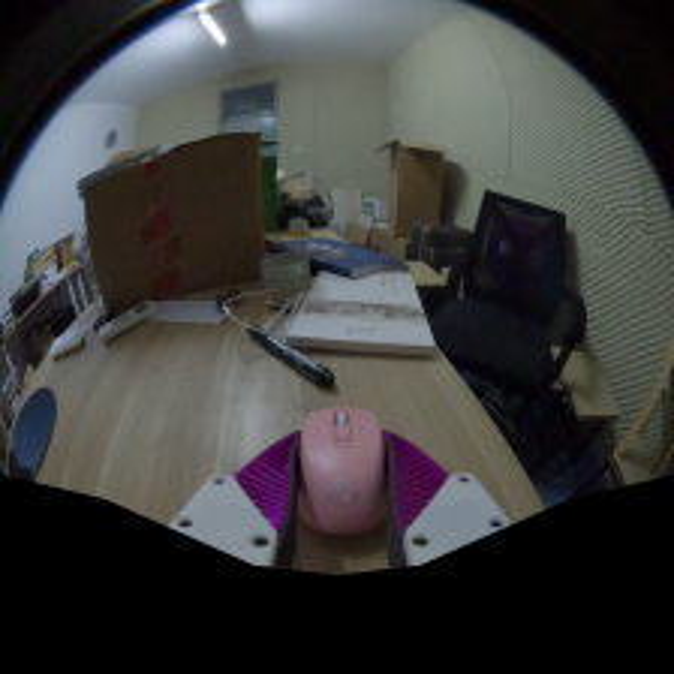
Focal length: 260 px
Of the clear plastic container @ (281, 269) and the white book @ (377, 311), the clear plastic container is taller.
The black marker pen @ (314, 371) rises 0.016 m from the table.
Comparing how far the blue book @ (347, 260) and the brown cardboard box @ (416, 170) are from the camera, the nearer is the blue book.
